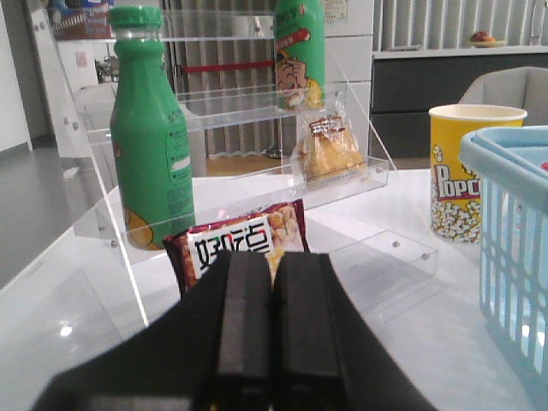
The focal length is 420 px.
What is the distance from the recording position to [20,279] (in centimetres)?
54.2

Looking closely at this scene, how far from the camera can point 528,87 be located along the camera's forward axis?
160.4 centimetres

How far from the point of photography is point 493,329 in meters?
0.40

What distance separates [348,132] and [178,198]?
243 mm

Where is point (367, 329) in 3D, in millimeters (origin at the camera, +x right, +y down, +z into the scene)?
(19, 28, 84)

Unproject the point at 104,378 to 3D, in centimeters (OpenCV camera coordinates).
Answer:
(-2.5, 2.9, 6.3)

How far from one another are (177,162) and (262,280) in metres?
0.29

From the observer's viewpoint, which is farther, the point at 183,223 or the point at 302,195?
the point at 302,195

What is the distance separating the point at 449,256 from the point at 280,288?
1.723 feet

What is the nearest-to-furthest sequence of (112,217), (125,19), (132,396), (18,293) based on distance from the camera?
(132,396) → (125,19) → (112,217) → (18,293)

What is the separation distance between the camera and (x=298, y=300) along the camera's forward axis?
0.09 m

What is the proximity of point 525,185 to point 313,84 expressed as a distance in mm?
315

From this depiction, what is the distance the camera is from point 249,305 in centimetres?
9.0

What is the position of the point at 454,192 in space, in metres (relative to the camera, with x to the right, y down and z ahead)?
(0.244, 0.008, 0.573)

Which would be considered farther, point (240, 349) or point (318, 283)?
point (318, 283)

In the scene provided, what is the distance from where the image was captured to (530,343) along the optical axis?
1.090 ft

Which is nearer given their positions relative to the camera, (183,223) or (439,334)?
(183,223)

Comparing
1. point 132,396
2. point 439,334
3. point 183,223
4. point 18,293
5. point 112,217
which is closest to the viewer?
point 132,396

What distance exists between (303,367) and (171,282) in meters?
0.48

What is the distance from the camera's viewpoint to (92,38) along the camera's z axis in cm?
45.7

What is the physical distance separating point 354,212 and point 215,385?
26.14 inches

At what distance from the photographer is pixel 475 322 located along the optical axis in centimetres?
43.1

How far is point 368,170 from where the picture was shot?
1.740 ft
